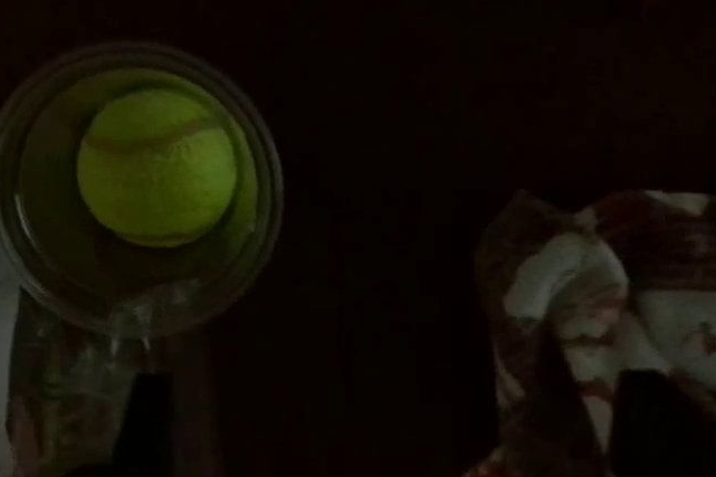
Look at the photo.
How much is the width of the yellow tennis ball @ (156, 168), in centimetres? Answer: 5.5cm.
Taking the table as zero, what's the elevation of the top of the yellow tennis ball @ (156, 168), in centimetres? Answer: 9.4cm.
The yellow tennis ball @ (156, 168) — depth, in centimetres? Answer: 27.4cm.
